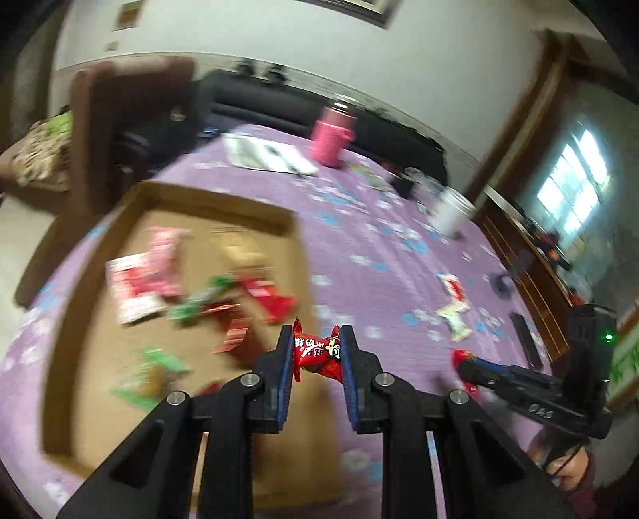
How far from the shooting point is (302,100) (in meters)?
1.244

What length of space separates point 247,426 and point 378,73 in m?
1.874

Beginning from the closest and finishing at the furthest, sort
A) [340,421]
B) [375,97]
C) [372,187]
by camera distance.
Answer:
[340,421] → [372,187] → [375,97]

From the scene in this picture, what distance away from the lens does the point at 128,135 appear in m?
0.808

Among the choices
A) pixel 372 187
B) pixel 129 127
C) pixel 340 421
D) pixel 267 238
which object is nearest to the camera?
pixel 340 421

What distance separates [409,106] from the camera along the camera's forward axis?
139.6cm

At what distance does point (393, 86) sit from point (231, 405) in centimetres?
188.9

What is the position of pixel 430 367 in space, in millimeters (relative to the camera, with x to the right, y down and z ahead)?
(139, 121, 261)

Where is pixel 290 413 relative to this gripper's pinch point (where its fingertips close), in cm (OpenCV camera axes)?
(-2.1, 8.2, 4.1)

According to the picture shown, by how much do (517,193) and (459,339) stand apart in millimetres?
1582

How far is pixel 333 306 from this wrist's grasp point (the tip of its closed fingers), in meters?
0.146

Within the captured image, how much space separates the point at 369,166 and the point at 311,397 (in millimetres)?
673

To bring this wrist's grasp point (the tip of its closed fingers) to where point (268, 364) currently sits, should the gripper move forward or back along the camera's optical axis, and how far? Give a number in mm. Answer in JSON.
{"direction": "back", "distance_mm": 41}

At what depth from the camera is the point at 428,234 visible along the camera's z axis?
0.527m

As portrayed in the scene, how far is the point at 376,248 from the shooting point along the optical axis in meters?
0.390

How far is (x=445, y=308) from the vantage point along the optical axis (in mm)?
339

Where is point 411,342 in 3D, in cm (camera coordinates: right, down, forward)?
(11.8, 9.3, 28.0)

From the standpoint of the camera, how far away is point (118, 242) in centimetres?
19.0

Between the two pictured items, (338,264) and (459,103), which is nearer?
(338,264)

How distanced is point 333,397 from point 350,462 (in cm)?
6.3

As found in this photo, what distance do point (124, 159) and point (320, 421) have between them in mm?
1386

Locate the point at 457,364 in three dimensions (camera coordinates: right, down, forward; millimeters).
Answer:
(138, 95, 201)

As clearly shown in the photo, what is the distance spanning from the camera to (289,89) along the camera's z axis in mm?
1240

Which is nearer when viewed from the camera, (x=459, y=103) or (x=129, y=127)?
(x=129, y=127)

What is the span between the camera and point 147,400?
0.117 m

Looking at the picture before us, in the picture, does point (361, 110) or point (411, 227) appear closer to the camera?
point (411, 227)

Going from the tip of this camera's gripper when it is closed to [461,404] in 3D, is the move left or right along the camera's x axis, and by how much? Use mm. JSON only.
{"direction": "right", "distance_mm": 47}
